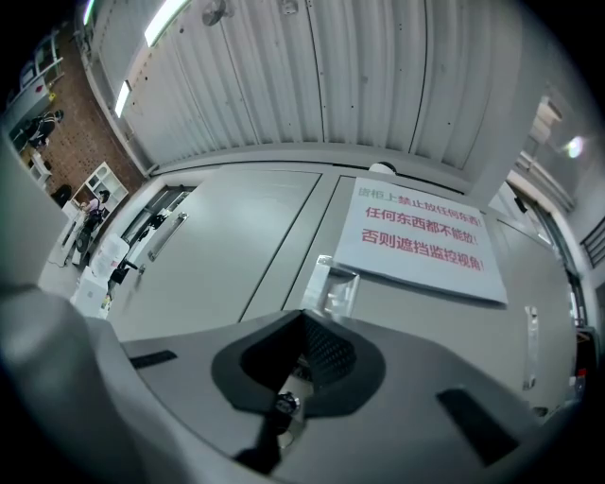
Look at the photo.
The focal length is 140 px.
1. whether the point at column 202, row 267 is farther from the viewer than the point at column 423, row 161
(Y/N)
N
2. Give me the range from the camera to the handle at pixel column 336, row 284.
Approximately 0.12 metres
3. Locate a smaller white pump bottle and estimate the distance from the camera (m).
No smaller white pump bottle visible
